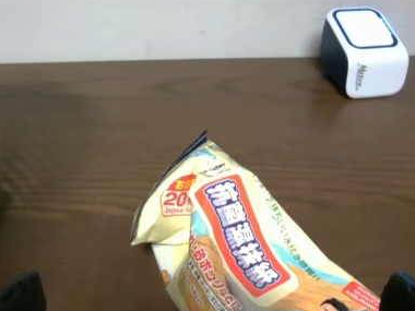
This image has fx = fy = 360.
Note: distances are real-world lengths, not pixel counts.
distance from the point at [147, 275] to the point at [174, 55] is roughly 410 mm
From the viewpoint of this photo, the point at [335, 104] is 466 mm away.
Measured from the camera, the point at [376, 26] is 479 mm away.
